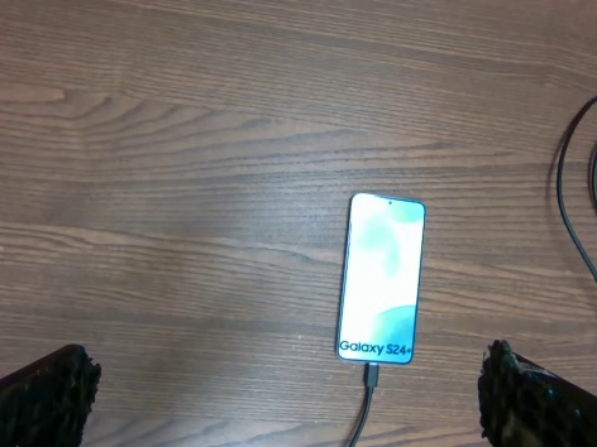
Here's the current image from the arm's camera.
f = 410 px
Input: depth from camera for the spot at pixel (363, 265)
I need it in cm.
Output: Somewhere near 39.5 centimeters.
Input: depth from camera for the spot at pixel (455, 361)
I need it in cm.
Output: Somewhere near 41.3 centimeters.
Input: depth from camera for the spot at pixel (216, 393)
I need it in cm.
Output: Somewhere near 37.4 centimeters.
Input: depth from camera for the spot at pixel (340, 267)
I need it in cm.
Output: Somewhere near 40.0 centimeters.
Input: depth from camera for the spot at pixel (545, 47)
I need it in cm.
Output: Somewhere near 45.2 centimeters.
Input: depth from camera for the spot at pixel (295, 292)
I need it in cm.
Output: Somewhere near 39.1 centimeters.
